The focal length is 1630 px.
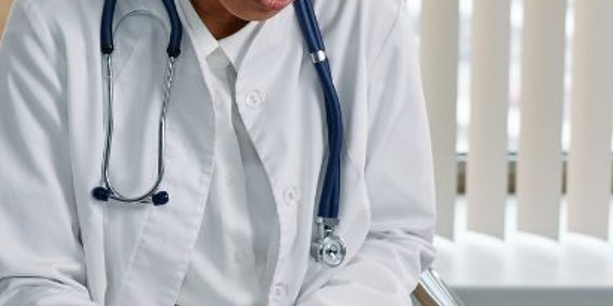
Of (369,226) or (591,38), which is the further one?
(591,38)

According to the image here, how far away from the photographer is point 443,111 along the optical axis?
9.23 feet

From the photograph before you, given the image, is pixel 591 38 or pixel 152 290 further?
pixel 591 38

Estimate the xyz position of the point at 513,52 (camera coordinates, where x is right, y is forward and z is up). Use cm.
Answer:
(36, 284, 17)

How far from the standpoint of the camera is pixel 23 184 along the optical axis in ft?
5.20

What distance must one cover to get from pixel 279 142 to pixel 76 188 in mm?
219

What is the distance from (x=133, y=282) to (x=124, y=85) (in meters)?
0.20

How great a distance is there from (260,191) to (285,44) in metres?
0.16

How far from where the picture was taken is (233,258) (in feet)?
5.57

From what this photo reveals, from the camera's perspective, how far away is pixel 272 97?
1.71 metres

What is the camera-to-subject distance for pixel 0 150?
1602 millimetres

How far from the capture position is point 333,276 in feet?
5.44

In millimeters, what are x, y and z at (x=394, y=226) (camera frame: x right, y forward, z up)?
(94, 1740, -78)

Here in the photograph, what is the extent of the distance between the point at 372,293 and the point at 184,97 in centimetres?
29

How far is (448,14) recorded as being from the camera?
2774 millimetres

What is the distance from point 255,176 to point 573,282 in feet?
3.85

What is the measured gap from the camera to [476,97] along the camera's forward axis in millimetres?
2824

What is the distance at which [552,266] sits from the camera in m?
2.83

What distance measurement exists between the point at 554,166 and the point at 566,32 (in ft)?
0.79

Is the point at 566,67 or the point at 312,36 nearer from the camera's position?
the point at 312,36

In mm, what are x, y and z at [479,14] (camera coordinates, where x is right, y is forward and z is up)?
(295, 2786, 237)
